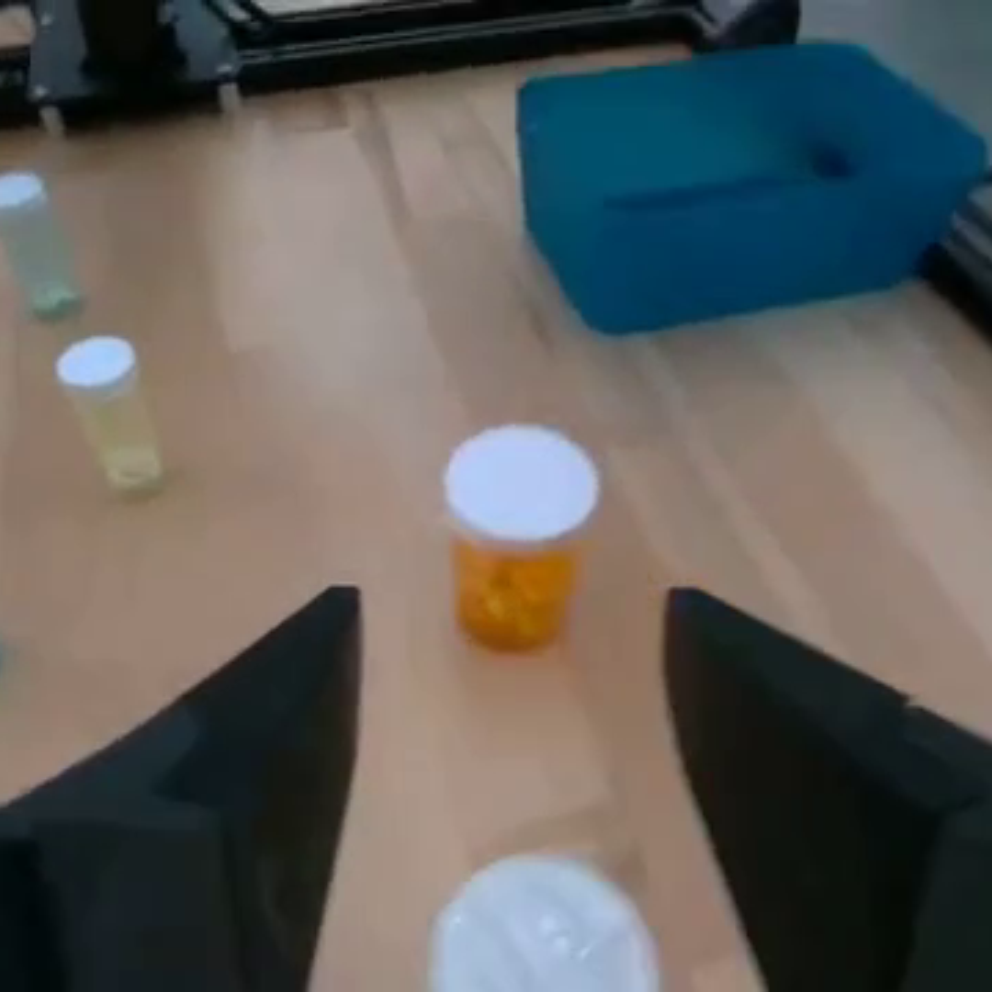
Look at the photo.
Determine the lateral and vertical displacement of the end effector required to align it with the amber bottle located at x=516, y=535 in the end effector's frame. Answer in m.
0.015 to the right, then 0.044 down
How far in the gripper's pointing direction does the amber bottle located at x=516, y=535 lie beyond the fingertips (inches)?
5.4
